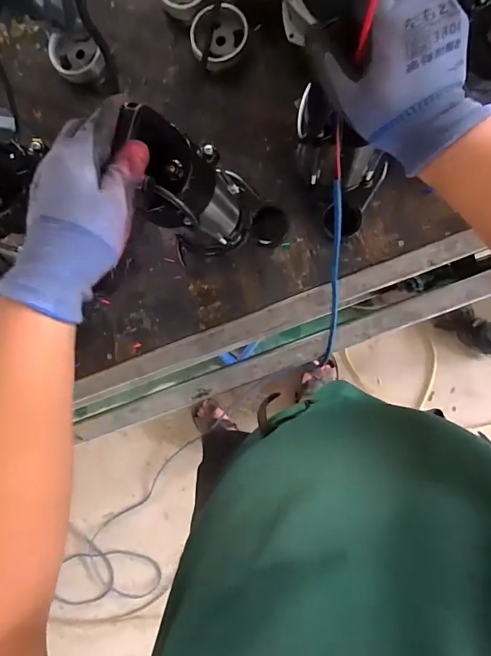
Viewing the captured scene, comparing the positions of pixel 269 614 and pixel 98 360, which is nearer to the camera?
pixel 269 614

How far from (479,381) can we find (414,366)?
0.19 m

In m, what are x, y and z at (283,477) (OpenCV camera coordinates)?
(0.030, 0.119, 0.334)

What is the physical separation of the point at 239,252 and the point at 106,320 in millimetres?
241

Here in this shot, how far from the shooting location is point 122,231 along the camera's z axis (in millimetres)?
311

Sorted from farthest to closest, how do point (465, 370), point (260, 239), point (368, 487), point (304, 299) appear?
point (465, 370) > point (304, 299) > point (260, 239) > point (368, 487)

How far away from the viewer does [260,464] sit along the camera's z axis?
36.6cm

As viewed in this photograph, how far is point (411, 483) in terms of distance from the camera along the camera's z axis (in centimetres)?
29.5

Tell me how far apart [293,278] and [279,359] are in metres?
0.12

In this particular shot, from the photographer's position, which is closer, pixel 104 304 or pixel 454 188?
pixel 454 188

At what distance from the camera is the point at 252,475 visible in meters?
0.36

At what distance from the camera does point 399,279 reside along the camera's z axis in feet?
1.99

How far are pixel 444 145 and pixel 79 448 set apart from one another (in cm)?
151.2

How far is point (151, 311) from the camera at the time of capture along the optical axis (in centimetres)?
64.8

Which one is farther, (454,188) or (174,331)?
(174,331)

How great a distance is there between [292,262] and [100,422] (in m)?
0.40

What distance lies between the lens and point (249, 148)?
0.65m

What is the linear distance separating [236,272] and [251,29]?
1.224ft

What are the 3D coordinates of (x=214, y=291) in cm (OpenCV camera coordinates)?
(-5.0, -5.9, 64.4)

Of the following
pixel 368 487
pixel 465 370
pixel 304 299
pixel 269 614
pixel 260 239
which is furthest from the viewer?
pixel 465 370

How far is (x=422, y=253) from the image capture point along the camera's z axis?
1.984 ft

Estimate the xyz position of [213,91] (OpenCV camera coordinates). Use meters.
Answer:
(-0.052, -0.379, 0.640)

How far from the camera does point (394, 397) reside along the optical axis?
139.1cm
